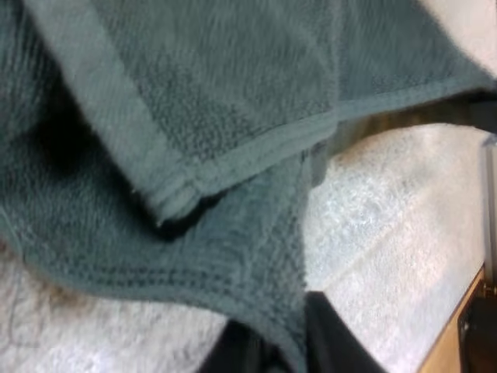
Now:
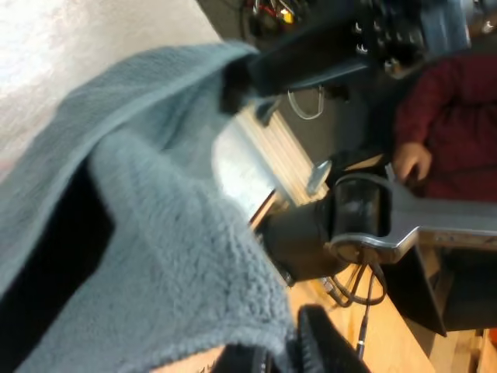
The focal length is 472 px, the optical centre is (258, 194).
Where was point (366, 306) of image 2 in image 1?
out of view
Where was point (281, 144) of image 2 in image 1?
out of view
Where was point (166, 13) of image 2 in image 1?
[479, 24]
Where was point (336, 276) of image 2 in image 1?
out of view
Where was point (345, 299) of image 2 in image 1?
out of view
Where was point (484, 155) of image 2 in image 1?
out of view
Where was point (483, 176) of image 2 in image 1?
out of view
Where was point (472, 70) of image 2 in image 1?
out of view
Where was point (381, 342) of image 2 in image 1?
out of view
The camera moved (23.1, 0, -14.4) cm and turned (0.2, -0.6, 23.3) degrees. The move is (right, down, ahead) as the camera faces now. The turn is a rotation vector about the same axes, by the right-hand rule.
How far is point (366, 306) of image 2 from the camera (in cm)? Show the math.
In image 1: out of view, so can't triangulate
Estimated depth ≈ 70.7 cm
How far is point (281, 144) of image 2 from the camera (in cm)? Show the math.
In image 1: out of view, so can't triangulate
Estimated depth ≈ 66.1 cm
